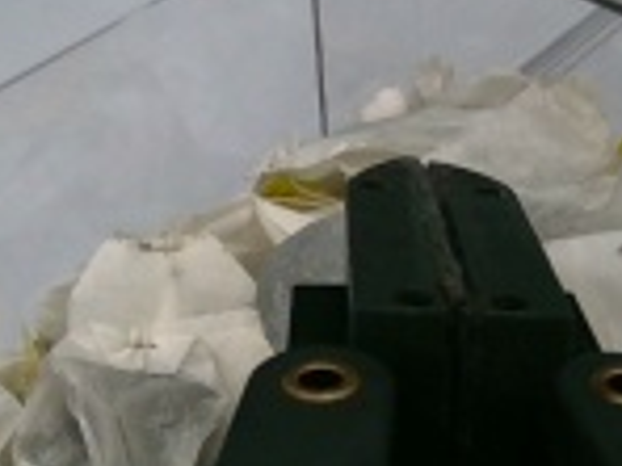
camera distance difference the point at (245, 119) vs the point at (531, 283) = 14 centimeters
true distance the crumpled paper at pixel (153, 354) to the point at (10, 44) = 22 centimeters
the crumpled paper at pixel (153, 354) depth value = 17 centimeters
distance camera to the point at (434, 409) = 8 centimeters
